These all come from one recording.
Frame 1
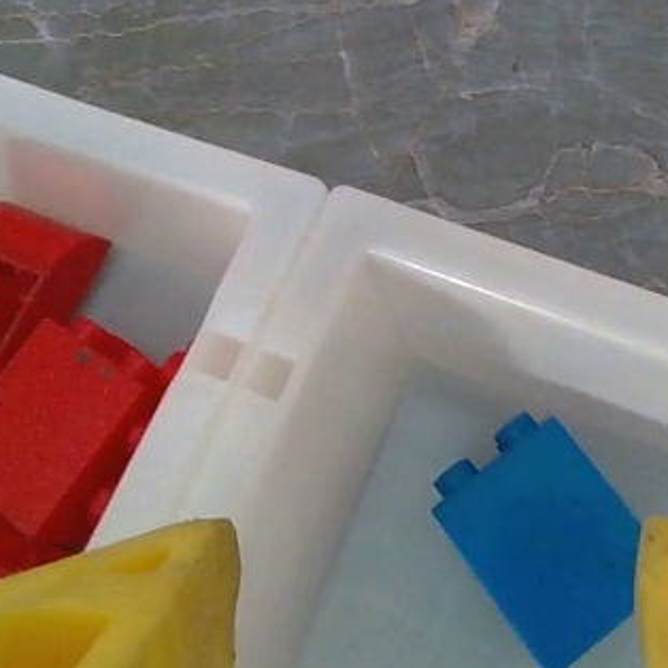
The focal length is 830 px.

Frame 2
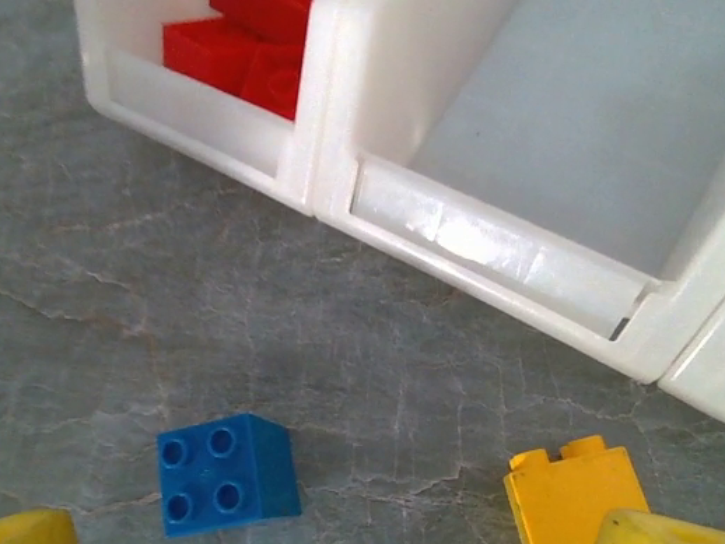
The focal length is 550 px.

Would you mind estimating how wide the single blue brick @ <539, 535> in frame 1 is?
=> 3.2 centimetres
